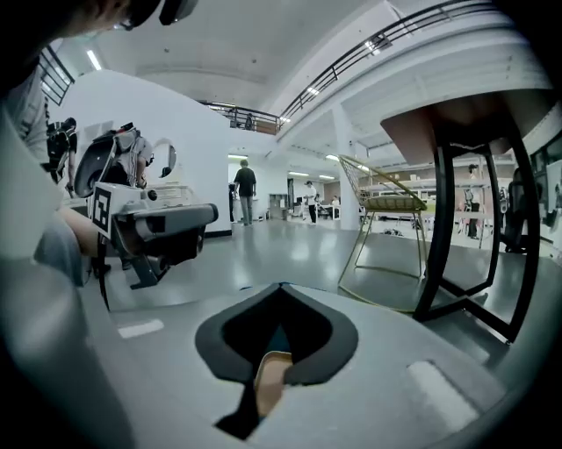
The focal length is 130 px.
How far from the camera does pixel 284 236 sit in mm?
1895

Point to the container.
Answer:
(265, 387)

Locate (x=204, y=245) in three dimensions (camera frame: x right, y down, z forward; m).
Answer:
(-0.931, 0.318, 1.498)

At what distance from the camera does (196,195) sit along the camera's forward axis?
1717 millimetres

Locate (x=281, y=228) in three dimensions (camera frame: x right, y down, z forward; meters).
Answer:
(0.033, 0.177, 2.599)

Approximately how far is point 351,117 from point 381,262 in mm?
3073

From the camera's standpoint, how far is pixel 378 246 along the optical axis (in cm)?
116.8

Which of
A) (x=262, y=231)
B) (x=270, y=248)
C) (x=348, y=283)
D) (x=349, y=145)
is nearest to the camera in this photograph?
(x=348, y=283)

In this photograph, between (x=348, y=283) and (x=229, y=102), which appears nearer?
(x=348, y=283)

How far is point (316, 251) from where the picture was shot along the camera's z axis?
1.20 meters

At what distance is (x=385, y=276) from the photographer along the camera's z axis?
0.64 metres

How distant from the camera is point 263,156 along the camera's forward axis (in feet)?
15.30

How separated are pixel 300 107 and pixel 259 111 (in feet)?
4.49

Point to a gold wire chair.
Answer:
(386, 206)

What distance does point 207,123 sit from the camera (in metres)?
1.68

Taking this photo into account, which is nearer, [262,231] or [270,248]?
[270,248]

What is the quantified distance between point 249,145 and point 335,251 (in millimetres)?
3546

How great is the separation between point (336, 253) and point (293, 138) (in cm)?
303.1

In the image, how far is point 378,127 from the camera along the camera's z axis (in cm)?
237.4
